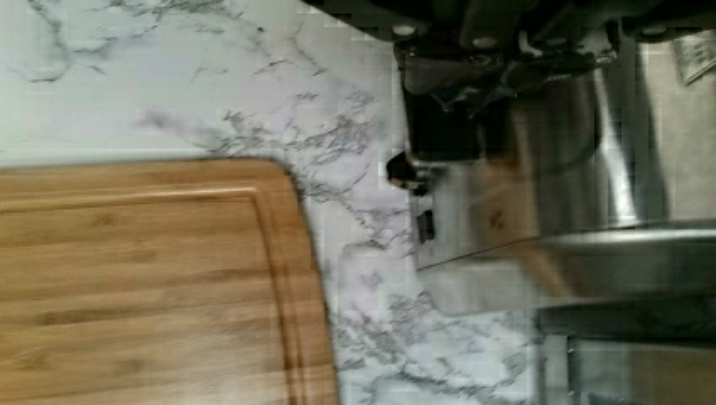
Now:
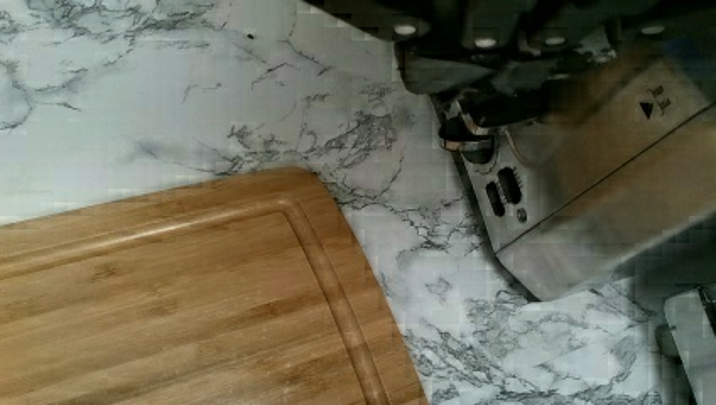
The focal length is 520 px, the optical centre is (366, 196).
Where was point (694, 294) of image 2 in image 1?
[564, 339]
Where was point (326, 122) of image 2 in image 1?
[310, 120]
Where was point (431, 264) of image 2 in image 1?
[370, 260]
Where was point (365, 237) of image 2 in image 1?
[319, 227]
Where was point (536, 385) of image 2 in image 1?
[430, 373]
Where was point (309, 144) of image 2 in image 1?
[291, 137]
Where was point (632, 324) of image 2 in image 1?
[528, 344]
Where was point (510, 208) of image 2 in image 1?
[426, 242]
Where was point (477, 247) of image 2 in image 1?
[412, 253]
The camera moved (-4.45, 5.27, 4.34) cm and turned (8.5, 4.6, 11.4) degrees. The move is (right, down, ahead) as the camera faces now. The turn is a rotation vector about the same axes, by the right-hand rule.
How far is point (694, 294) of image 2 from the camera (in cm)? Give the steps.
Same point in image 1: (564, 339)
Lens distortion: small
Without the rotation = (564, 339) rotated by (-8.5, -4.6, -11.4) degrees = (558, 380)
Shift in x = 558 - 694 = -136 px
Pixels from centre = 558 - 366 = 192 px
Depth = (focal length * move right - pixels from centre * move ahead) / shift = (520 * (-4.45) - 192 * 4.34) / (-136) = (-2314 - 833.28) / (-136) = -3147.28 / (-136) = 23.1 cm
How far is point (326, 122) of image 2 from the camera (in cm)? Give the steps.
Same point in image 1: (310, 120)
Lens distortion: small
Without the rotation = (310, 120) rotated by (-8.5, -4.6, -11.4) degrees = (262, 213)
Shift in y = 213 - 122 = 91 px
Pixels from centre = 213 - 196 = 17 px
Depth = (focal length * move down - pixels from centre * move ahead) / shift = (520 * 5.27 - 17 * 4.34) / 91 = (2740.4 - 73.78) / 91 = 2666.62 / 91 = 29.3 cm
